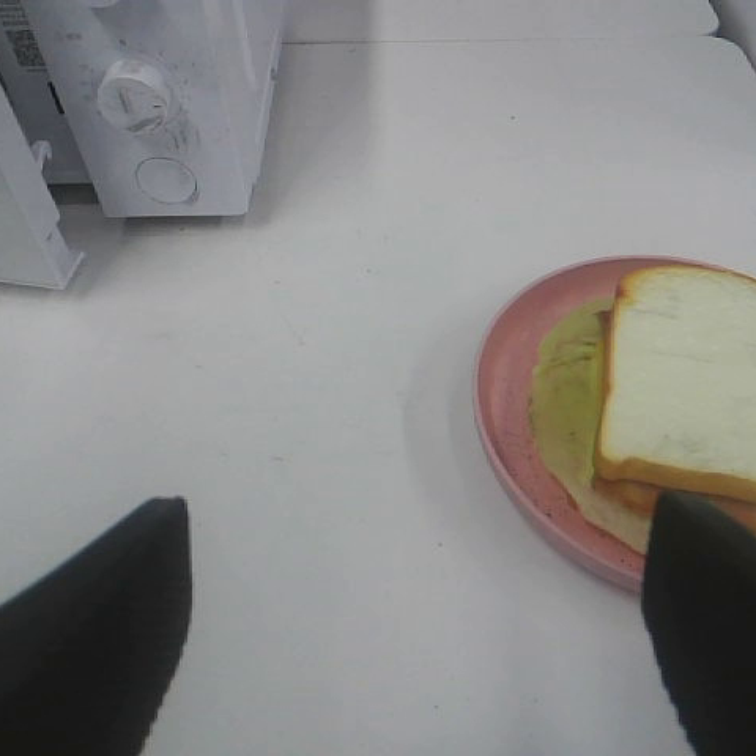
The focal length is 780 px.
The distance from the fingertips to the pink plate located at (506,410) is 31 centimeters.
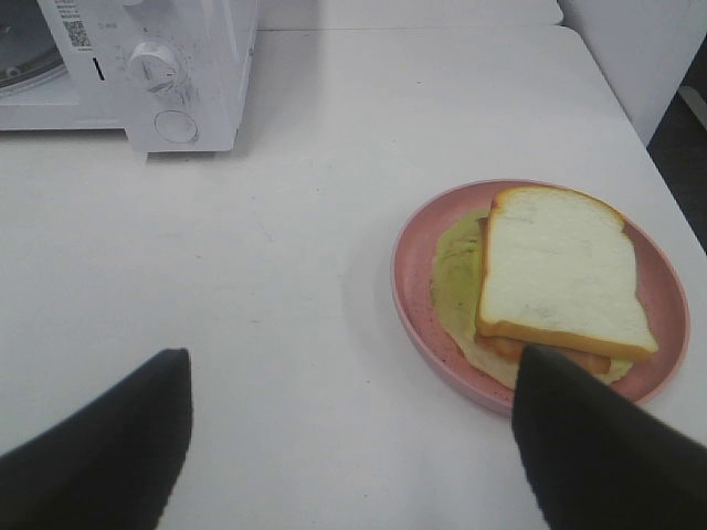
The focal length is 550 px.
The distance from the fingertips to the sandwich located at (558,282) is 29 centimeters.
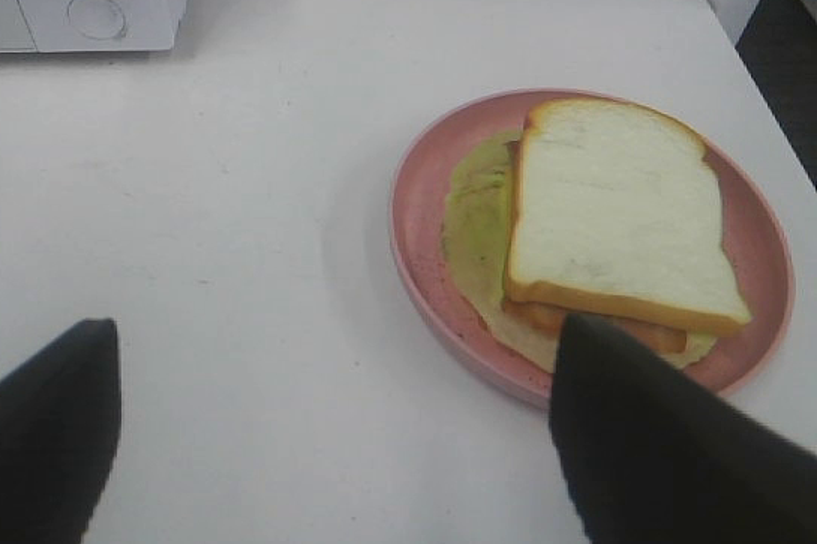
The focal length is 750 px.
The distance from the fingertips to the round pink plate located at (418,258) is 30 centimeters.
